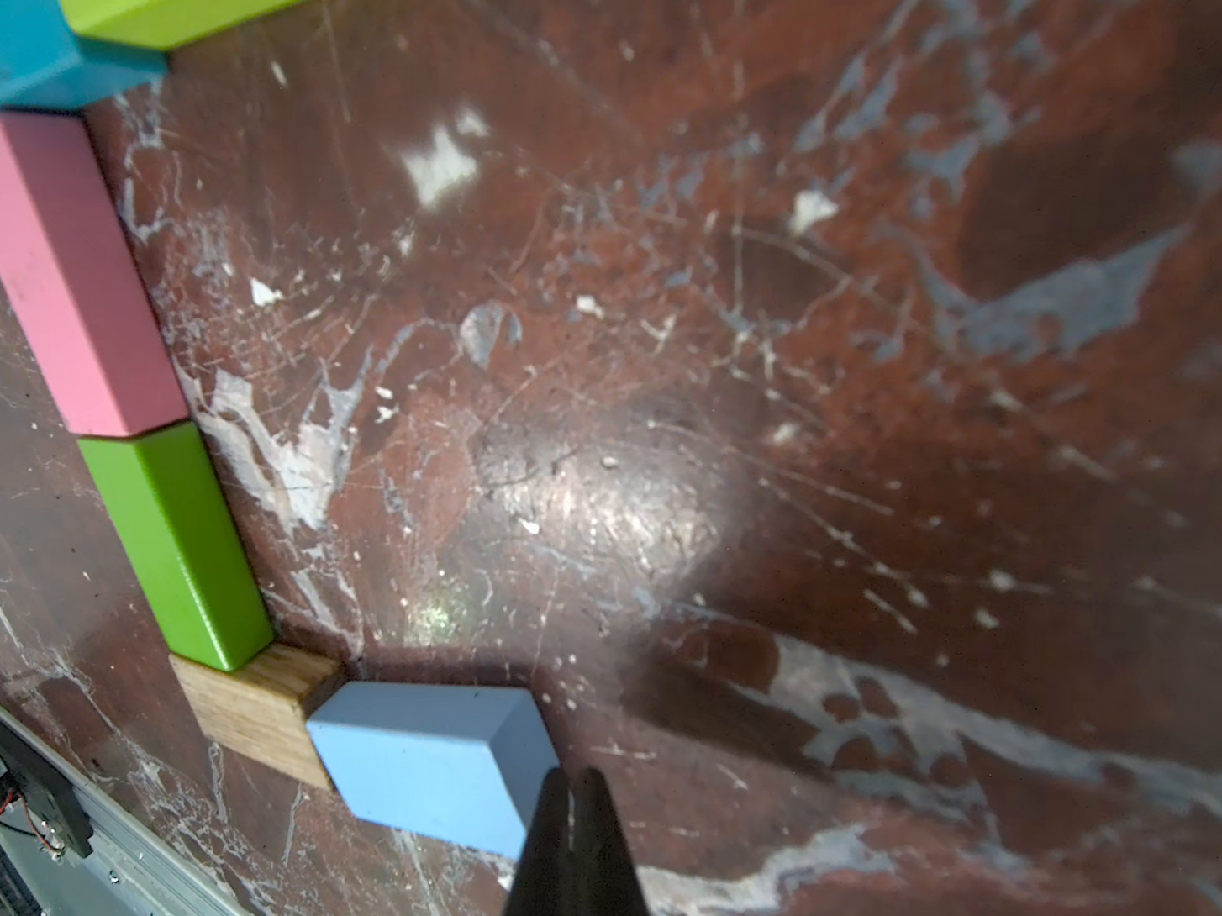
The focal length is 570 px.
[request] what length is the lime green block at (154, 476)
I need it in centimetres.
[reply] 6.0
